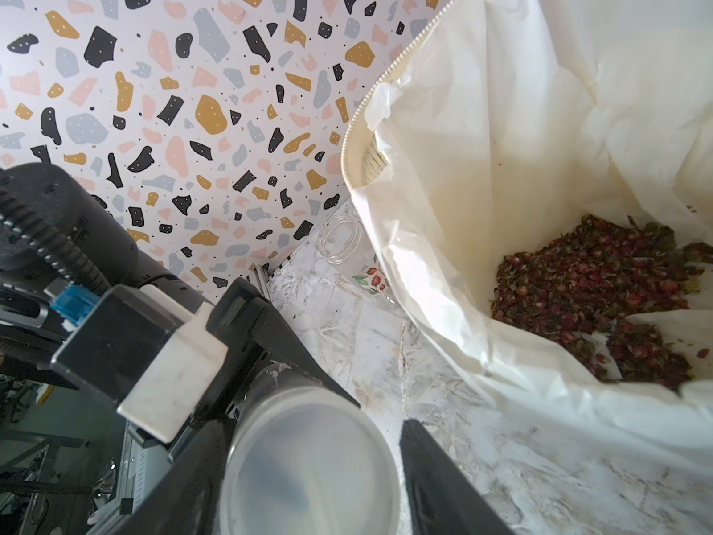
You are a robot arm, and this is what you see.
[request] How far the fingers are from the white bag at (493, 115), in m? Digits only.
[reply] 0.271
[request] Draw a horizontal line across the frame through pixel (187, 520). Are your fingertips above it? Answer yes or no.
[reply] yes
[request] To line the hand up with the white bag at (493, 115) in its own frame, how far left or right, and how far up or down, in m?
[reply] right 0.148, then up 0.081
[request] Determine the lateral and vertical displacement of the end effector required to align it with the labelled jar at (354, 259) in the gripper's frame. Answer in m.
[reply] right 0.052, then down 0.079
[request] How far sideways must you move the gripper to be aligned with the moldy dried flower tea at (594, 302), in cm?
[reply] right 28.7
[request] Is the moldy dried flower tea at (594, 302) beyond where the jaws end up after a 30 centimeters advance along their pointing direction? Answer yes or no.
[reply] no
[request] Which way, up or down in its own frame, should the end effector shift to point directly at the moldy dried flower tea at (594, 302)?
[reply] down
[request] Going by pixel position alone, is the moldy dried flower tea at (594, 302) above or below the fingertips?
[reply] above
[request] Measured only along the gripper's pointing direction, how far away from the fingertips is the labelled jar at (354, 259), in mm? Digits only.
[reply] 289
